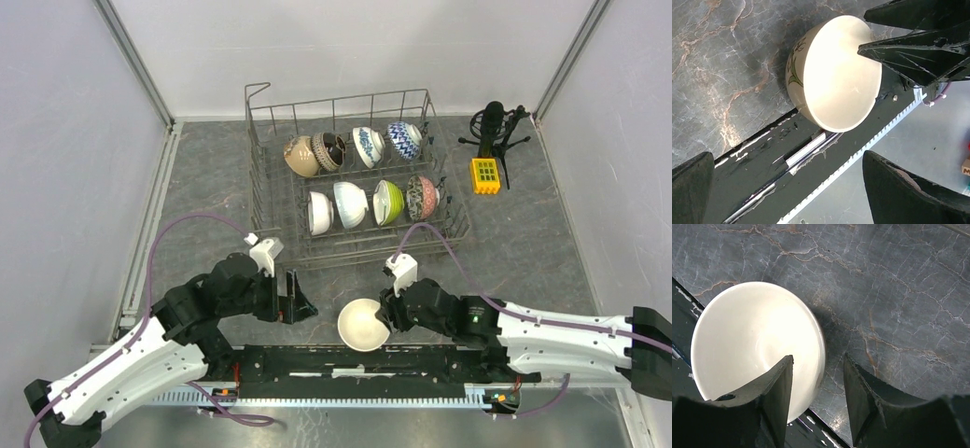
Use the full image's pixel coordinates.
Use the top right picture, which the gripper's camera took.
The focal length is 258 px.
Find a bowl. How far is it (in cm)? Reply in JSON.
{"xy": [837, 69], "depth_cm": 29.0}
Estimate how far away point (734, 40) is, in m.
0.25
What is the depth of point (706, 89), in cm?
24.3
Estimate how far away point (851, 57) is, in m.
0.28
